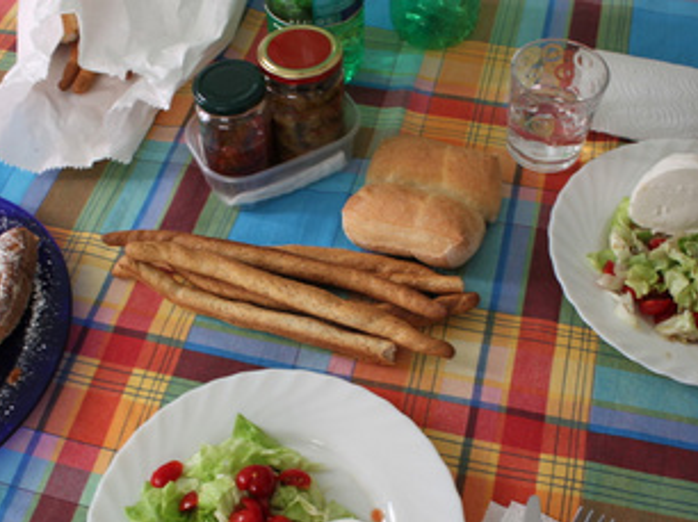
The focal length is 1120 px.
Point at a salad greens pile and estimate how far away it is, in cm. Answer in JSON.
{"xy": [217, 514], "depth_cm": 69.2}
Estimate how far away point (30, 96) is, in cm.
93.2
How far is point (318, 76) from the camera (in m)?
0.819
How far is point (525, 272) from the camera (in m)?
0.833
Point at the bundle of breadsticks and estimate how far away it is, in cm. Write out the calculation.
Position in the image: (299, 290)
Edge pixels: (103, 235), (468, 308)
Span in pixels = sqrt((468 - 103)**2 + (308 - 235)**2) = 372 px
True span ~ 27.0 cm
Distance from the camera = focal length * true span / span in pixels = 1120 * 27.0 / 372 = 81.3 cm
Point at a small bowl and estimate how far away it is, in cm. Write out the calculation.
Position in the image: (279, 172)
Edge pixels: (208, 181), (352, 149)
Span in pixels = sqrt((352 - 208)**2 + (181 - 149)**2) = 148 px
True span ~ 11.6 cm
Distance from the camera = focal length * true span / span in pixels = 1120 * 11.6 / 148 = 87.8 cm
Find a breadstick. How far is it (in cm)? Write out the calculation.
Position in the image: (290, 295)
Edge pixels: (131, 242), (452, 349)
Span in pixels = sqrt((452 - 131)**2 + (349 - 242)**2) = 338 px
True span ~ 24.2 cm
Distance from the camera = focal length * true span / span in pixels = 1120 * 24.2 / 338 = 80.2 cm
